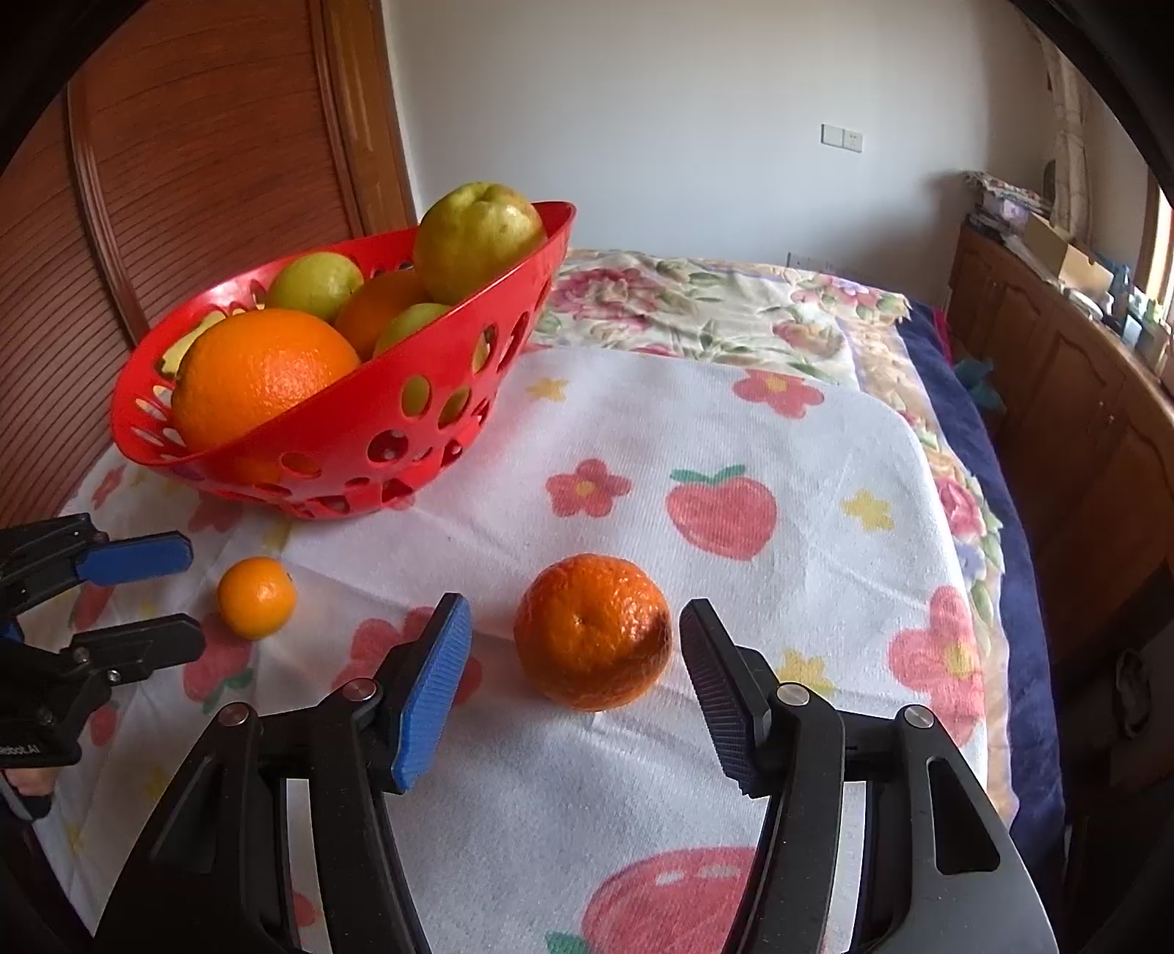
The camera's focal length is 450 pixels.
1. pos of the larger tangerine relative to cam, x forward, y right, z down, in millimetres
(111, 4, 37)
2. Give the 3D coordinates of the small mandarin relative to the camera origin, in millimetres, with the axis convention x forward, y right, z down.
(138, -122, 43)
